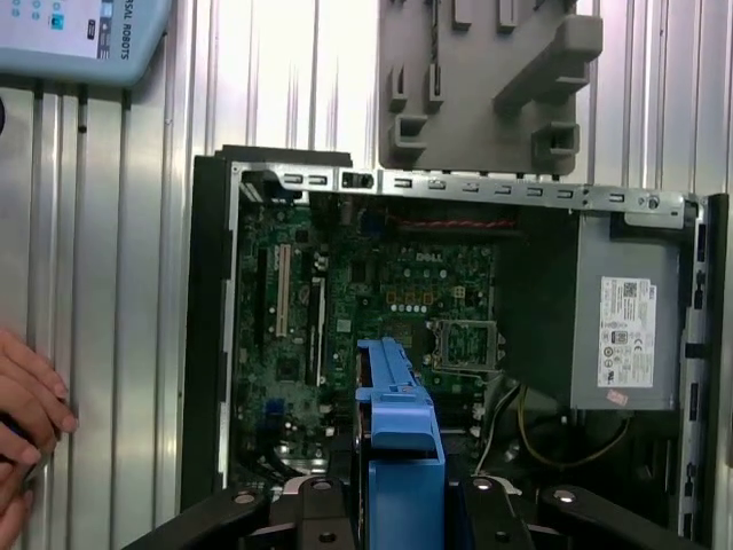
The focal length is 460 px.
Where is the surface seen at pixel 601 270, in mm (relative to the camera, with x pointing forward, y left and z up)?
(319, -168, 7)

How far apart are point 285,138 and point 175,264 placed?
0.165 meters

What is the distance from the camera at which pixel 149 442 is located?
44.2 cm

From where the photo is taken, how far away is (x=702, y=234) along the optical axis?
316 mm

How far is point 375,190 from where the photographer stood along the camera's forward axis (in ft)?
0.938

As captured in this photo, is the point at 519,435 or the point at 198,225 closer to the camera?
the point at 198,225

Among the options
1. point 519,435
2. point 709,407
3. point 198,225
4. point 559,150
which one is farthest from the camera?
point 519,435

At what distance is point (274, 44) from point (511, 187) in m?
0.300

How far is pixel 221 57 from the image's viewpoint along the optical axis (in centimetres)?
44.7

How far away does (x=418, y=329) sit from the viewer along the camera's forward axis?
17.61 inches

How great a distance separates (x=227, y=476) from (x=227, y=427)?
0.031 metres

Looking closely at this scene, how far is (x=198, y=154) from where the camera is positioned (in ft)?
1.461

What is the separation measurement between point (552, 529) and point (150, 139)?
0.463 m

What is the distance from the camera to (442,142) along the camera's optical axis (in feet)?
1.513

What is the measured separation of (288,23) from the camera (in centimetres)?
45.3

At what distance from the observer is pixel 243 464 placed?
0.408m

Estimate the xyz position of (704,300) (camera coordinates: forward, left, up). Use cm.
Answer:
(31.6, -24.0, -1.4)

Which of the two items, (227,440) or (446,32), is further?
(446,32)

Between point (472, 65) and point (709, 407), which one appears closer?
point (709, 407)

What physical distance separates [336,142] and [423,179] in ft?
0.644

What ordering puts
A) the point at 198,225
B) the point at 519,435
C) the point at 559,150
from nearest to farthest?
the point at 198,225 → the point at 559,150 → the point at 519,435

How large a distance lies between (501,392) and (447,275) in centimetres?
13.5

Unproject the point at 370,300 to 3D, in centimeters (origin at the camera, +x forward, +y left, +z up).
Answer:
(44.4, -0.7, -2.0)
